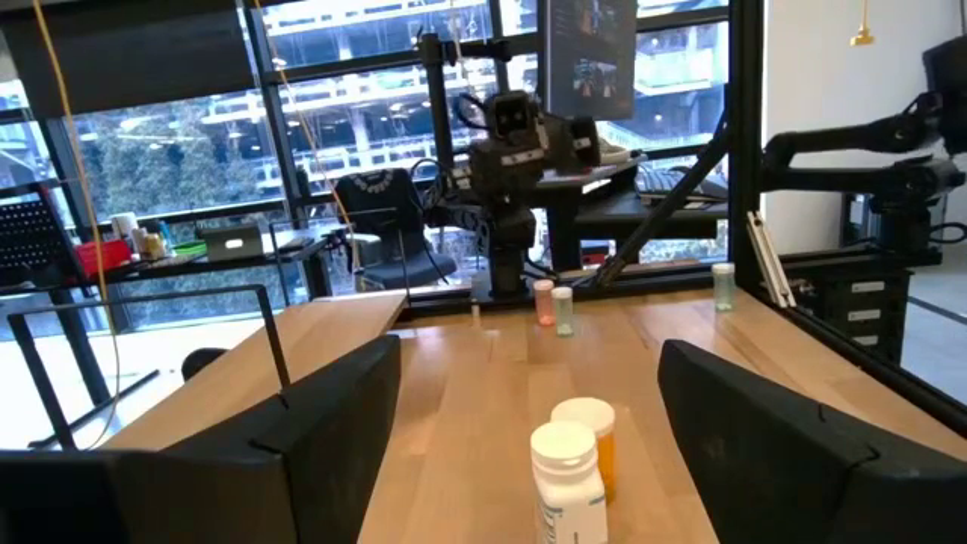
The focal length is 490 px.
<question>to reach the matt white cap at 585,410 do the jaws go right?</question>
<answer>Yes.</answer>
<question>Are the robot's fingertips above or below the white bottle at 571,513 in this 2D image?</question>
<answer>Above.</answer>
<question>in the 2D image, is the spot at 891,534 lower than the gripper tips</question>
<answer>Yes.</answer>
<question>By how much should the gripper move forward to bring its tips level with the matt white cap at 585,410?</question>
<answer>About 200mm.</answer>
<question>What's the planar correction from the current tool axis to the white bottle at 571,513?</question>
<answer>Right 38mm, then down 167mm.</answer>
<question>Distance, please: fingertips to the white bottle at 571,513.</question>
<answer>Roughly 209mm.</answer>
